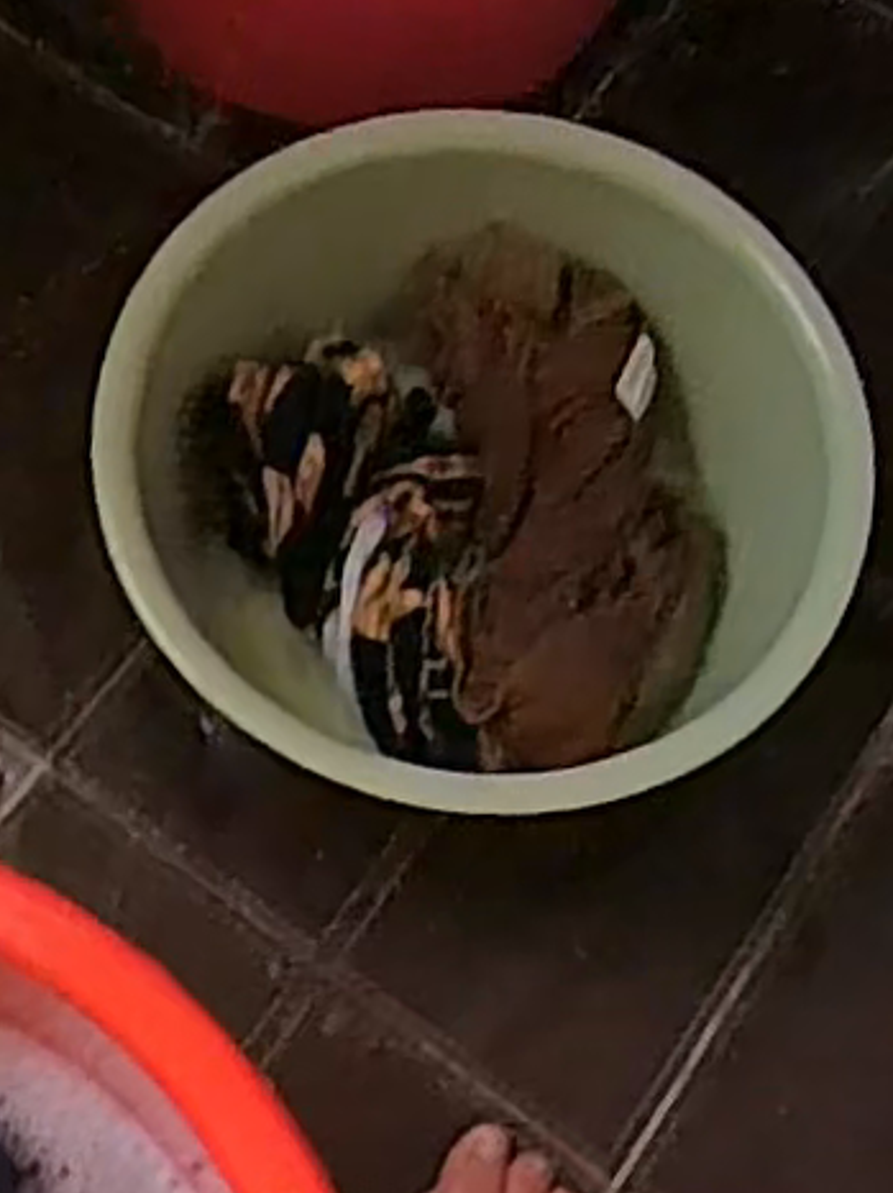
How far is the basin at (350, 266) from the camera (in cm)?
72.6
